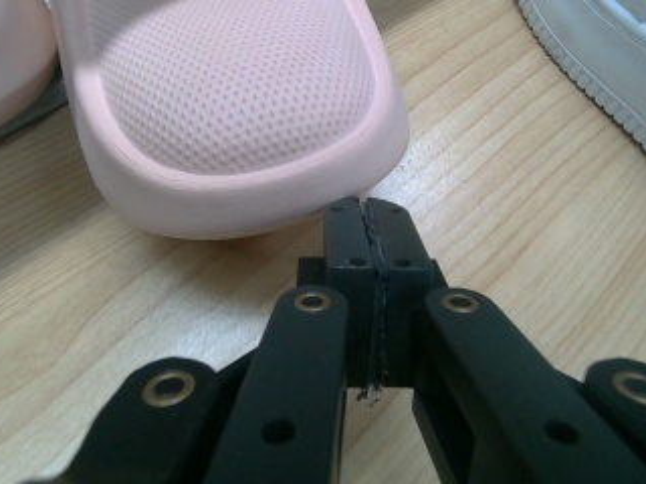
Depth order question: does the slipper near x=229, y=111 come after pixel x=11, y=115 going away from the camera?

no

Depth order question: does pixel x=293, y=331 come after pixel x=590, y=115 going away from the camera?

no

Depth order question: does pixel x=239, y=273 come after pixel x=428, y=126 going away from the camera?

no

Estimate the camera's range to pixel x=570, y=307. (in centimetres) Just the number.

13.5

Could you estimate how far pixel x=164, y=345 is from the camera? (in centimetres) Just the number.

12.2

